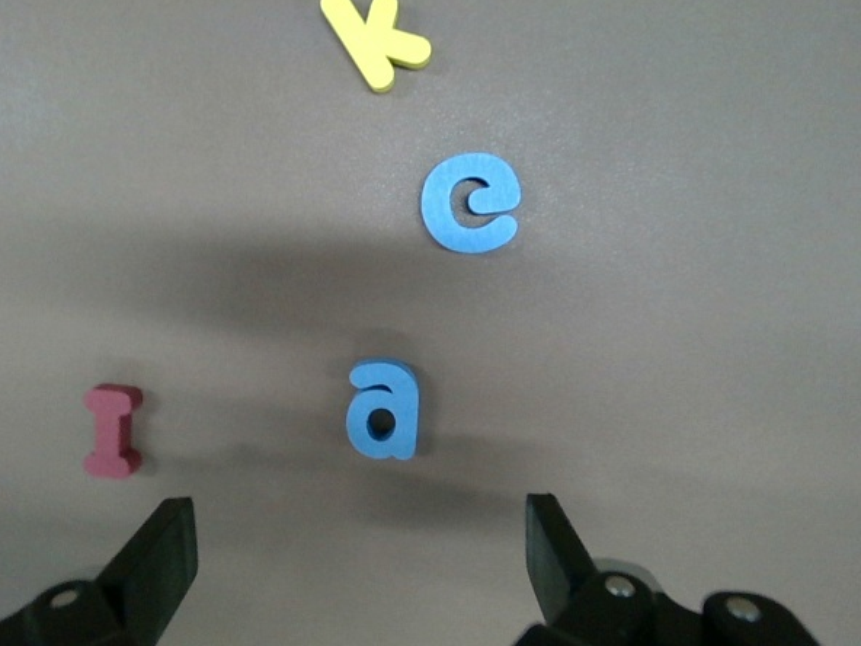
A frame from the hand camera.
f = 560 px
What's the offset between my fingertips and the blue letter at 501,195, per axis of my own frame (cm)? Answer: 4.2 right, 9.0 up, 2.0 forward
